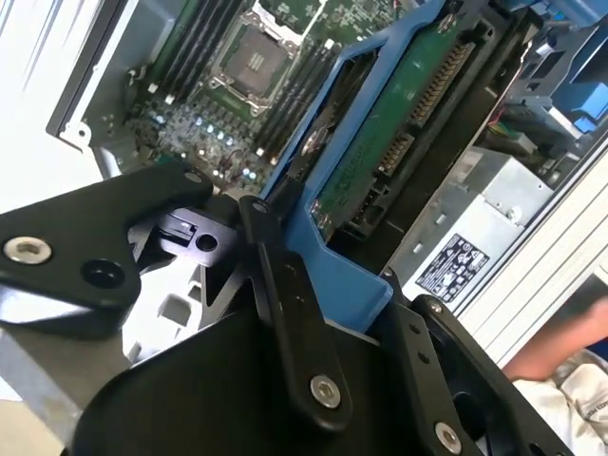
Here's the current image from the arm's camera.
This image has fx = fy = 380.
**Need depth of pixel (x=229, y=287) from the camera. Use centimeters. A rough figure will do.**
Somewhere near 10cm.

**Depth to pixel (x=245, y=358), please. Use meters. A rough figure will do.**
Pixel (x=245, y=358) sits about 0.07m away.

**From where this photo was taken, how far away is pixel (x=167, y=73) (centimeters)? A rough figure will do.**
It's roughly 43cm from the lens.

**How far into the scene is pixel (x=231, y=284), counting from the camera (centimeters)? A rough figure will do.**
10cm.

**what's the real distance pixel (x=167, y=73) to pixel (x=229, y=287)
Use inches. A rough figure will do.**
My estimate is 16in.

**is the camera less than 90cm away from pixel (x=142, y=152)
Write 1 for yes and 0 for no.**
1

